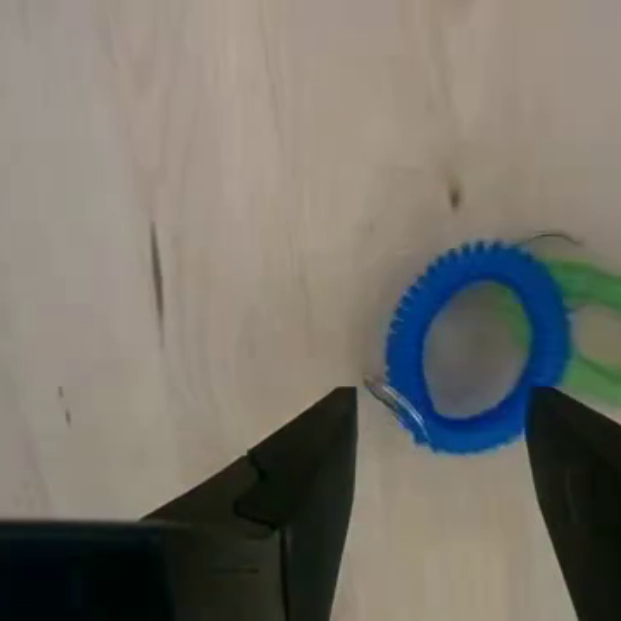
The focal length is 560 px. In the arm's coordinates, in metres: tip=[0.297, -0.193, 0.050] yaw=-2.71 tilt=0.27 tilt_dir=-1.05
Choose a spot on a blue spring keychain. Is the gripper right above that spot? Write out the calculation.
Blue spring keychain: pixel (476, 347)
Spot straight below the gripper: (417, 377)
Error right in the image ≈ 0.017 m
Error up in the image ≈ 0.006 m
Image right, in the arm's axes = (cos(yaw), sin(yaw)) = (cos(-2.71), sin(-2.71)) = (-0.908, -0.418)
Image up, in the arm's axes = (-sin(yaw), cos(yaw)) = (0.418, -0.908)
Move = error right × image right + error up × image up = 0.017 × (-0.908, -0.418) + 0.006 × (0.418, -0.908) = (-0.013, -0.013) m
New position = tip + move = (0.297, -0.193) + (-0.013, -0.013) = (0.284, -0.206) m
Length of the move = √((-0.013)² + (-0.013)²) = 0.018 m
Lined up (within 0.02 m)? 0.018 < 0.02, so yes
